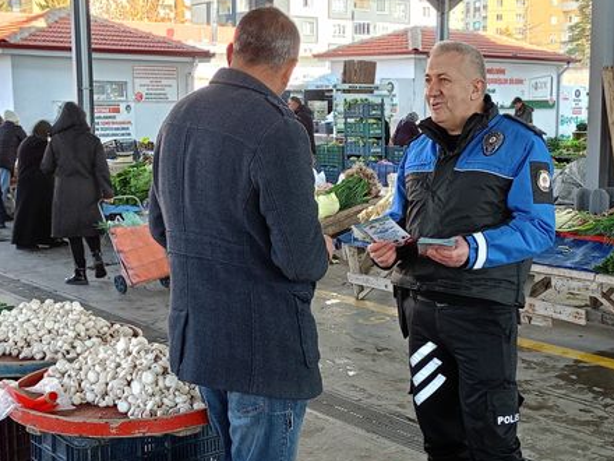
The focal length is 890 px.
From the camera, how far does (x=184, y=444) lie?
124 inches

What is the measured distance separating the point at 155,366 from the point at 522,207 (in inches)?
56.1

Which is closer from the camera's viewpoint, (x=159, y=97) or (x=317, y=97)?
(x=159, y=97)

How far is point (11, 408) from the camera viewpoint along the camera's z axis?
3147 millimetres

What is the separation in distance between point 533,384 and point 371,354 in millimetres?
1283

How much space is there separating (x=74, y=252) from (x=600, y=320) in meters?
5.49

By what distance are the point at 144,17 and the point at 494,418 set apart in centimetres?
5204

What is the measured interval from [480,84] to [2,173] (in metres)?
11.9

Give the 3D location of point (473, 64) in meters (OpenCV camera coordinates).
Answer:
(0.60, -0.60, 3.22)

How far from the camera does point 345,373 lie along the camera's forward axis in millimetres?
6247

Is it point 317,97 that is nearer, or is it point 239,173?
point 239,173

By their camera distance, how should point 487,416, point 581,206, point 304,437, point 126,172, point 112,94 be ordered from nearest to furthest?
point 487,416 < point 304,437 < point 581,206 < point 126,172 < point 112,94

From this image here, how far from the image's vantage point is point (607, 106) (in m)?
9.96

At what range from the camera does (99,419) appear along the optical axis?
294 centimetres

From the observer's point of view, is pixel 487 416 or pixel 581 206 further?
pixel 581 206

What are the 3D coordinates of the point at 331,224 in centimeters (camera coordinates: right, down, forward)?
(26, -7, 952)

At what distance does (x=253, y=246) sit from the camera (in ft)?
8.44

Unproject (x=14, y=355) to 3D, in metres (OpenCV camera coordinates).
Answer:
(-1.22, 0.52, 3.73)

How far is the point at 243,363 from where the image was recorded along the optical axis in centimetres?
259

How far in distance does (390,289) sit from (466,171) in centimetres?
485

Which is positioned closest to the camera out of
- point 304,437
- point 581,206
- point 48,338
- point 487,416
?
point 487,416

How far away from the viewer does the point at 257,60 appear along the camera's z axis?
2.60m

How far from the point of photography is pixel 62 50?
19793 mm
